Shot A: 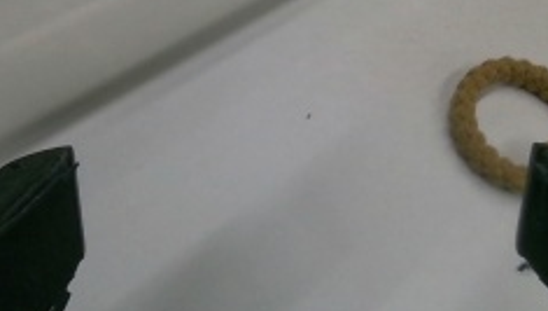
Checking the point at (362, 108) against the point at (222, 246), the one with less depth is the point at (222, 246).
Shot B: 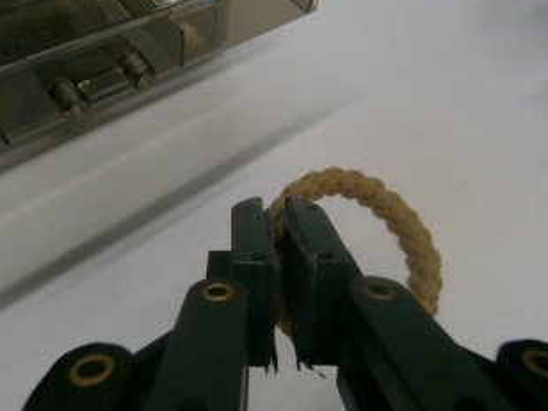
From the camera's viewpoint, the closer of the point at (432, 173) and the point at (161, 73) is the point at (161, 73).
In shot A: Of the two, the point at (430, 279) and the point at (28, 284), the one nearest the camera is the point at (28, 284).
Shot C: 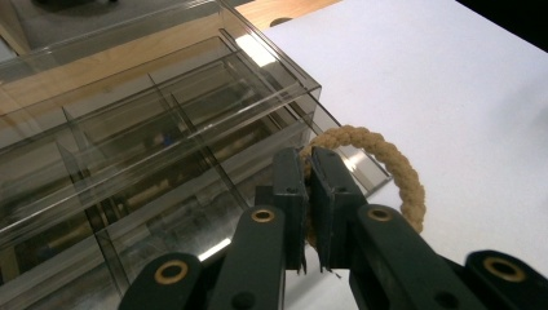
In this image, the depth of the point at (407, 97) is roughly 12.7 in.
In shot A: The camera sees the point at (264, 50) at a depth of 7.4 in.
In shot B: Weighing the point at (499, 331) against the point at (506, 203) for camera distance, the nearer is the point at (499, 331).
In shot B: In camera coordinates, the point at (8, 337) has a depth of 6.0 in.
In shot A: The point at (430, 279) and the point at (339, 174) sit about 1.6 in from each other.
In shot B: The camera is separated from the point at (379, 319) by 2.5 in.
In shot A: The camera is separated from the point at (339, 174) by 6.5 in.
